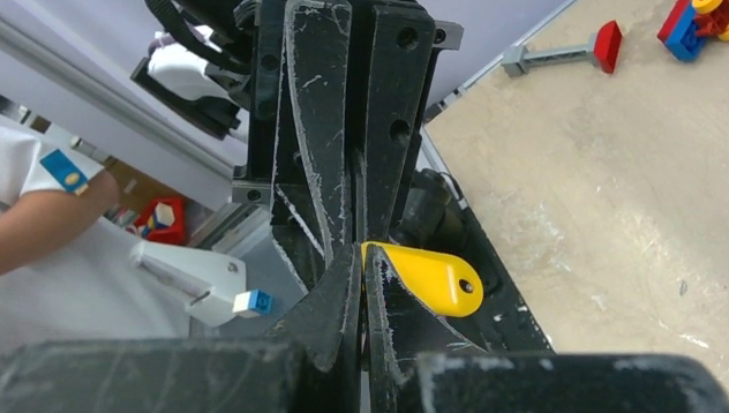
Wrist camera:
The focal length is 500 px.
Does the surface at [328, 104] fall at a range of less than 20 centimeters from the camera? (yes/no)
yes
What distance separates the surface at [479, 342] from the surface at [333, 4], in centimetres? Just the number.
50.2
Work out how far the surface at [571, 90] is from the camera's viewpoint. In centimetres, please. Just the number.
67.1
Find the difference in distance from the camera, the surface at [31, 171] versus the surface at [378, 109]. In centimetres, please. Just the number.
52.3
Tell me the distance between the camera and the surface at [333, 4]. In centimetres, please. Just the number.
16.3
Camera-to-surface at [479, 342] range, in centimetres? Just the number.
58.8
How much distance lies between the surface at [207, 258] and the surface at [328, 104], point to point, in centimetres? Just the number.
76.4
